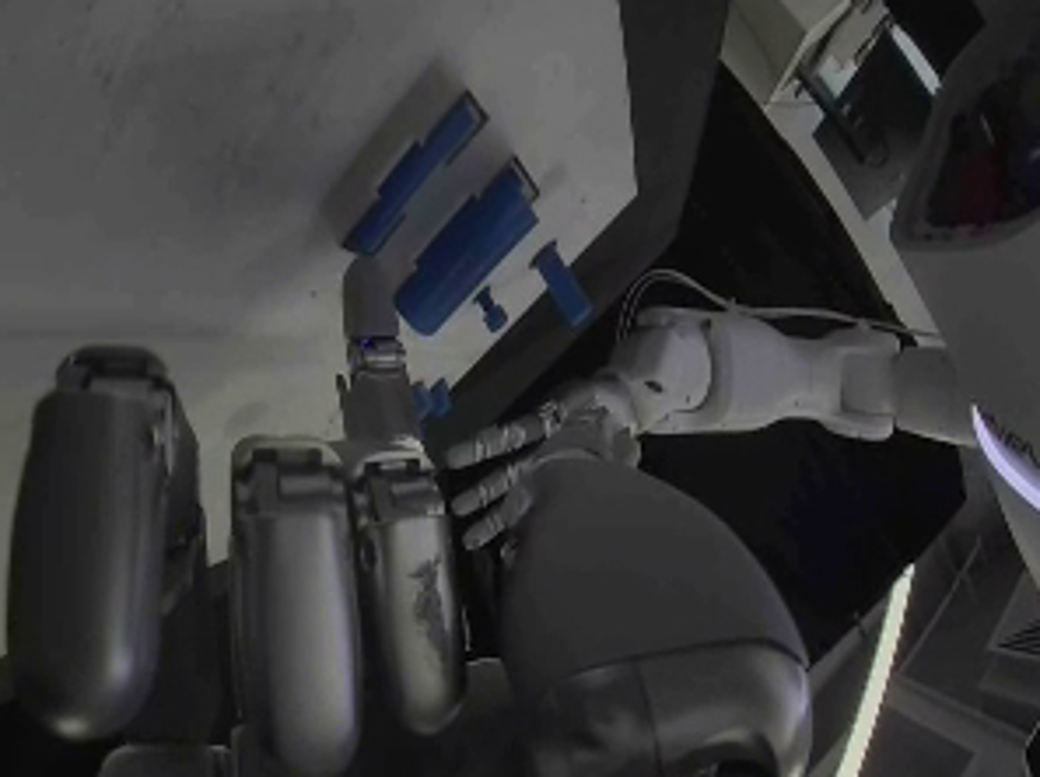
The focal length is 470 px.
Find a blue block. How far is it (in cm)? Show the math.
Position in the image: (456, 131)
Edge pixels: (352, 249), (475, 101)
Apparent span = √((475 - 352)² + (249 - 101)²) = 192 px
True span ≈ 5.8 cm
Distance from the camera = focal length × true span / apparent span = 470 × 5.8 / 192 = 14.2 cm
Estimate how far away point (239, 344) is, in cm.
17.0
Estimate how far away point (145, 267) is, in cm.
11.2
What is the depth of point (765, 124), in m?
1.140
